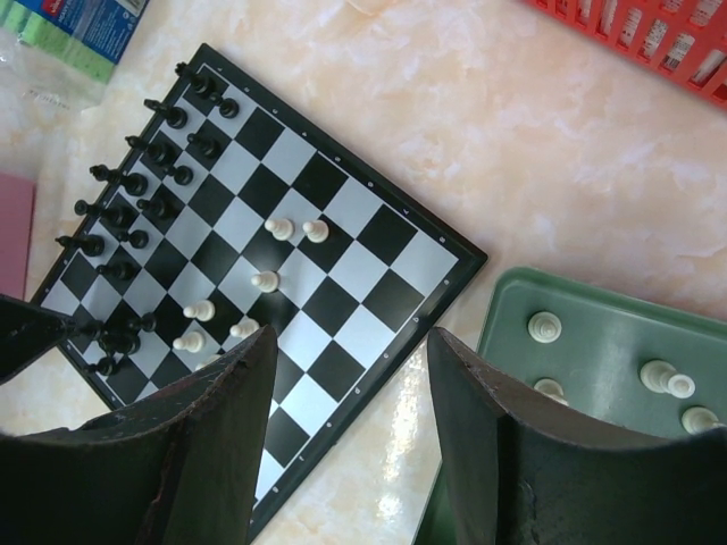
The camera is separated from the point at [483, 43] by 30.8 cm.
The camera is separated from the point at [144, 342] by 35.2 cm.
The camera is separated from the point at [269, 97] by 33.5 cm.
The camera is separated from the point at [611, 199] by 28.0 cm.
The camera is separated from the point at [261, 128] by 33.5 cm.
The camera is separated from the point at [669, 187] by 27.1 cm.
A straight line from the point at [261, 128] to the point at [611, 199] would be 24.8 cm long.
